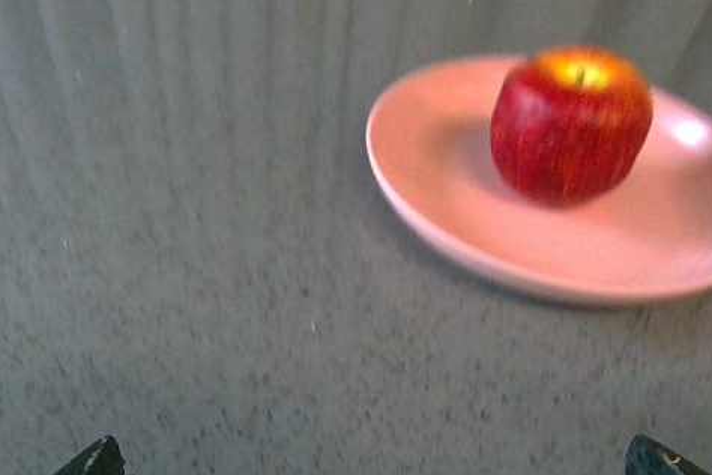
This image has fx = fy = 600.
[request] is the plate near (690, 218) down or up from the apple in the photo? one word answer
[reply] down
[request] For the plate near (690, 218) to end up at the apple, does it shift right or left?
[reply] left
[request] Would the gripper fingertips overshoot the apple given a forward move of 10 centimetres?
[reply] no
